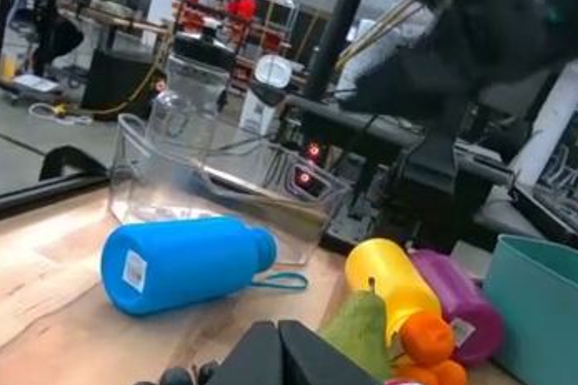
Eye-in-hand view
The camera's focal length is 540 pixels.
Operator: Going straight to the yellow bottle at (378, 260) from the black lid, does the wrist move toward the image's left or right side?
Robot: right
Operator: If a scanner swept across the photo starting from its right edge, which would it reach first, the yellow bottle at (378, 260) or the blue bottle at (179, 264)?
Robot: the yellow bottle
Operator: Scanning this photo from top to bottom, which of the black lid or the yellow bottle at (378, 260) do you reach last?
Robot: the yellow bottle
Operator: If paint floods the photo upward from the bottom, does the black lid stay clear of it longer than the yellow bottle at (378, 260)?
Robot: yes
